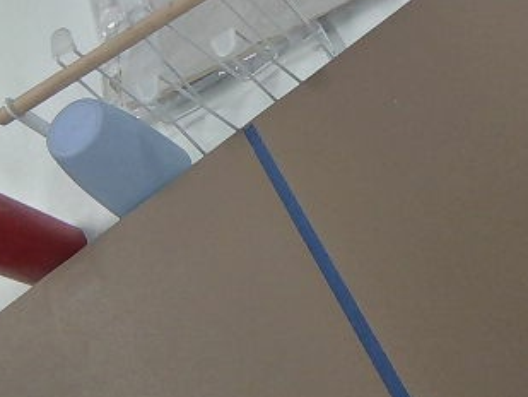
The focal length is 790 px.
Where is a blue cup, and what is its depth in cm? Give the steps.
Location: (118, 149)
Edges: (58, 113), (159, 189)
Apparent size = sqrt((159 - 58)^2 + (189 - 113)^2) = 126 px
Real size: about 9.6 cm
Depth = focal length * real size / apparent size = 790 * 9.6 / 126 = 60.2 cm
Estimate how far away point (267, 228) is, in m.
0.576
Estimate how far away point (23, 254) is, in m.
0.655
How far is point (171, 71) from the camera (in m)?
0.762
